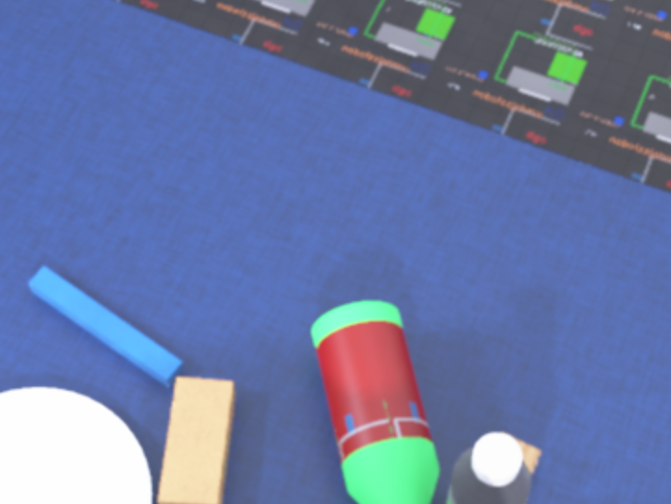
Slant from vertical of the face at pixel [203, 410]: 90 degrees
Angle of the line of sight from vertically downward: 29 degrees
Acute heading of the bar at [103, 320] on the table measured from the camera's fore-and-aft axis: 53 degrees
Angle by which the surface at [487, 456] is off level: 1 degree
